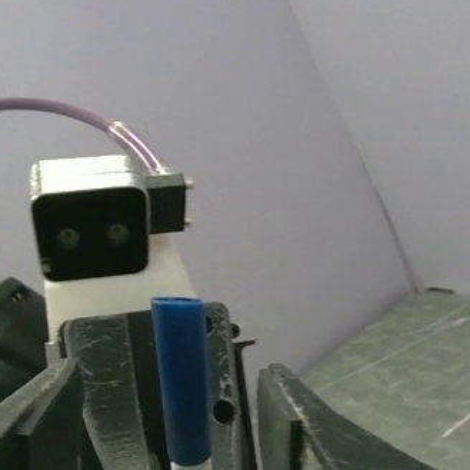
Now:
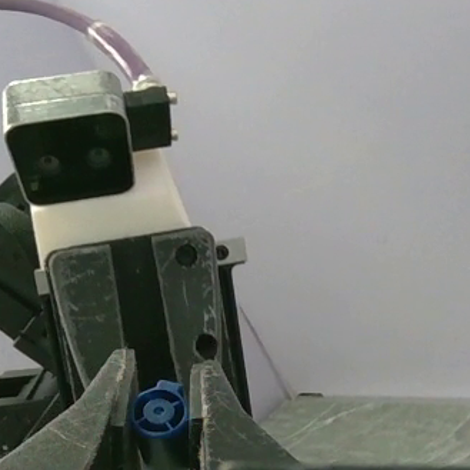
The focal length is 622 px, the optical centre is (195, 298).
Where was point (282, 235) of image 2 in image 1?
[437, 113]
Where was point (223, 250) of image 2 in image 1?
moved
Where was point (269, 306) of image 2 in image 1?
[409, 192]
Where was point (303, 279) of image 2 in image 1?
[454, 165]
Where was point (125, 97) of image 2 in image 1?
moved
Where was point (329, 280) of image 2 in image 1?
out of view
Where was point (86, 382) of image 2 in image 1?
moved
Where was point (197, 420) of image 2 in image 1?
on the gripper
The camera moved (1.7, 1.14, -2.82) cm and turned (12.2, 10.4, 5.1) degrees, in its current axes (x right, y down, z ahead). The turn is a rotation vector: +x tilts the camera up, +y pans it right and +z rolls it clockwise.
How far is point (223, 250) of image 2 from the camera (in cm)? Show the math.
Match in image 1: it moved, so can't triangulate
Depth ≈ 23.5 cm
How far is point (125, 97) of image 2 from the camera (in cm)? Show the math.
Match in image 1: it moved, so can't triangulate
Depth ≈ 22.6 cm
